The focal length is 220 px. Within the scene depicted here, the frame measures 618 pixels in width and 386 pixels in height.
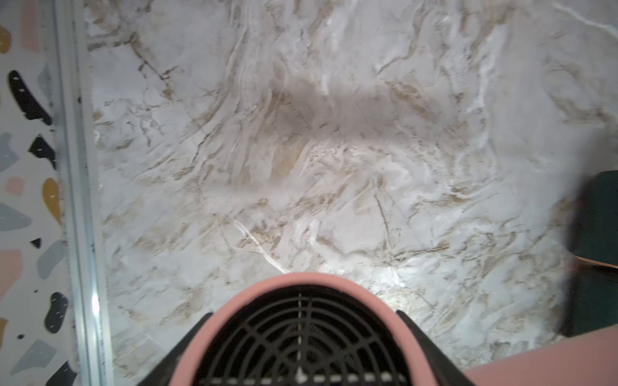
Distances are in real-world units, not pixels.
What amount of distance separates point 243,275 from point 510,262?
36.9 cm

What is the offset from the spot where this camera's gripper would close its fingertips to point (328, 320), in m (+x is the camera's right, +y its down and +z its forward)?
(0.008, -0.010, -0.016)

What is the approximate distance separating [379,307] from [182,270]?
26.5 cm

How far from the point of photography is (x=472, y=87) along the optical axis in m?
0.275

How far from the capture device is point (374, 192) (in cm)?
27.8

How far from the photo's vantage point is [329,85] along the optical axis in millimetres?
259

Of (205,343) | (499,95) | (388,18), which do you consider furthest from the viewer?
(499,95)

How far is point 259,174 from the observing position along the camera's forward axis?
0.861 feet

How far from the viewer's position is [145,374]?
275mm

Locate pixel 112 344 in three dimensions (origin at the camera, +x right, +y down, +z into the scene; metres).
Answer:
(-0.238, 0.165, 0.267)

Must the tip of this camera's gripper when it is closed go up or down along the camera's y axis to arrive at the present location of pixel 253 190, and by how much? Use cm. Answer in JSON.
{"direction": "up", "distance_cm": 6.2}

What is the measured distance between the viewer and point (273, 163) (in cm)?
26.2

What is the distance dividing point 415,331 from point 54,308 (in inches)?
17.05

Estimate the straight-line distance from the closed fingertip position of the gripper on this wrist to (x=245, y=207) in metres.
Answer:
0.190

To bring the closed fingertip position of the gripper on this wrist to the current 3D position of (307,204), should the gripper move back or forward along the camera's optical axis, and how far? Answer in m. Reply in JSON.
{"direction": "forward", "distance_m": 0.176}

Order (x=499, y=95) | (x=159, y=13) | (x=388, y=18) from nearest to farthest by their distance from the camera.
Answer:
1. (x=159, y=13)
2. (x=388, y=18)
3. (x=499, y=95)

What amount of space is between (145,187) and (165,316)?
15.0cm

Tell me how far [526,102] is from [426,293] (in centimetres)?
27.0

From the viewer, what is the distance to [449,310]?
0.305 meters

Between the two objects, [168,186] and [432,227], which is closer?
[168,186]

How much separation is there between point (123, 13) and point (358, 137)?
28.8cm

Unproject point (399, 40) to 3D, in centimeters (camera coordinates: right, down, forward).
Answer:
(11.4, -18.1, 26.1)

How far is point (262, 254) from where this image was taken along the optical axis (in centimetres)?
27.3

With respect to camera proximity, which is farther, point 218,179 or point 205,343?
point 218,179

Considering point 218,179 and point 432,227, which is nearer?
point 218,179

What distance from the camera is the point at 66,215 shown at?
0.883 feet

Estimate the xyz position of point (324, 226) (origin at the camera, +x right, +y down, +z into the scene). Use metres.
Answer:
(0.025, 0.031, 0.276)
